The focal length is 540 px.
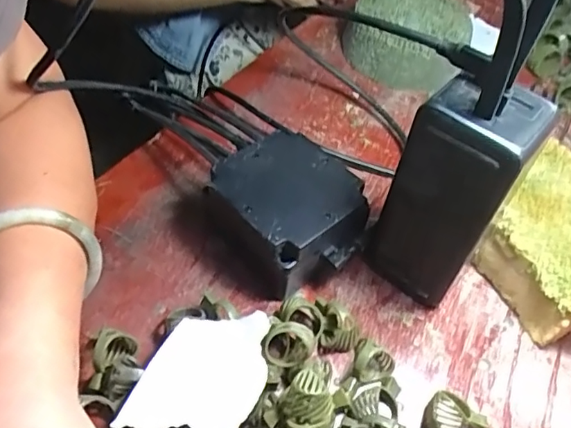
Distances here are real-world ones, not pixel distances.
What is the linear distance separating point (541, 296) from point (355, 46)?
0.264 m

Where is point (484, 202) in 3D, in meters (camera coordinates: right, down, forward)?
(0.097, -0.006, 0.264)

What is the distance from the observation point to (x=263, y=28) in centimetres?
68.5

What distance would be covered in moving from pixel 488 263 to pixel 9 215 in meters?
0.278

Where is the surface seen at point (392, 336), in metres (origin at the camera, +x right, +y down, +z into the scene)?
(0.064, 0.073, 0.321)

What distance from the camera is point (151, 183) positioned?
1.230 feet

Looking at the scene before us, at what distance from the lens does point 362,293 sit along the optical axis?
0.334 metres

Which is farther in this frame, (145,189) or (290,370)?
(145,189)

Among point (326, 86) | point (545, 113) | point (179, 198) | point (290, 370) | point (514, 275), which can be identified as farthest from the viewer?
point (326, 86)

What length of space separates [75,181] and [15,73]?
0.066 m

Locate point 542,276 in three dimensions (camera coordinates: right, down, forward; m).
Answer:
(0.147, 0.036, 0.309)

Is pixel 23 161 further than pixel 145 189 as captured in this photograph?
No

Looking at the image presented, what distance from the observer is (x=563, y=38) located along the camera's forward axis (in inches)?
20.40

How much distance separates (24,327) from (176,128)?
181 millimetres

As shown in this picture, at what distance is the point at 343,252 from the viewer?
0.318 metres

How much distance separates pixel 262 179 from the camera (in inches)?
12.67

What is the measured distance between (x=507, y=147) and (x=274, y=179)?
13.7cm

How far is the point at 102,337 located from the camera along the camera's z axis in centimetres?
28.0

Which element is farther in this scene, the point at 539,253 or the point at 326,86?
the point at 326,86

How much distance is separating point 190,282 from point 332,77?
0.219m

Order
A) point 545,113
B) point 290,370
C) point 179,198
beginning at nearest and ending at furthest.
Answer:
point 545,113 → point 290,370 → point 179,198

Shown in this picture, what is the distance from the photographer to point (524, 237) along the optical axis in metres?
0.317

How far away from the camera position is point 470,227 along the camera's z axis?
28.1 centimetres
